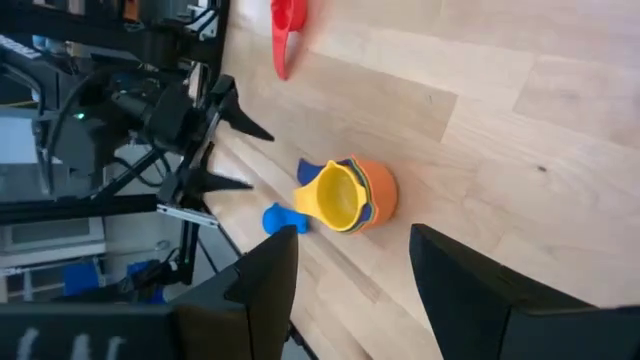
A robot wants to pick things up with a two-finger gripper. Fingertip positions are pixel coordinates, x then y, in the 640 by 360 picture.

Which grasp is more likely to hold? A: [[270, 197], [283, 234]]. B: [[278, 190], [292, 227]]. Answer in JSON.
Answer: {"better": "A", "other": "slips"}

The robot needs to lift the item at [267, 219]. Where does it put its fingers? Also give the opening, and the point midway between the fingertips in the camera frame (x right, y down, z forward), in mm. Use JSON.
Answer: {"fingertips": [[271, 201], [282, 230]], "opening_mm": 56, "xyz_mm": [-75, 57, 549]}

